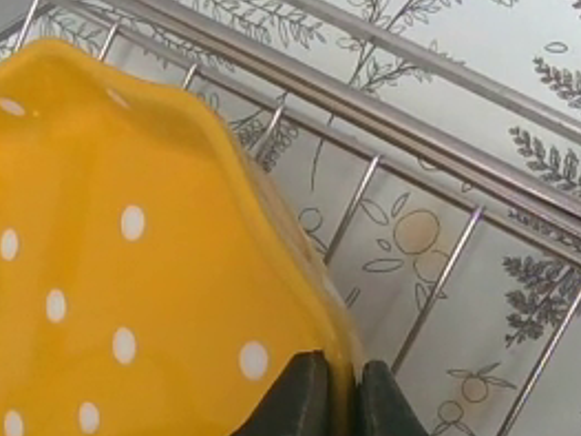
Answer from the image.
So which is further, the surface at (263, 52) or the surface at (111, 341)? surface at (263, 52)
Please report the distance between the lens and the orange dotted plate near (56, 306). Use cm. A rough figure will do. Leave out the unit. 21
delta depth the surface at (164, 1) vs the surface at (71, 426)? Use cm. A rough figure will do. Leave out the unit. 6
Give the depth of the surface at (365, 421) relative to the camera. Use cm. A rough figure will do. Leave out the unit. 11
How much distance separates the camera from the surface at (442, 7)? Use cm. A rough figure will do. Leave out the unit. 23
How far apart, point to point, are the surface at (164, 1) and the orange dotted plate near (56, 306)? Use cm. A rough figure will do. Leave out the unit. 10
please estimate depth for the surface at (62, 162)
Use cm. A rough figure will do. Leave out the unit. 21
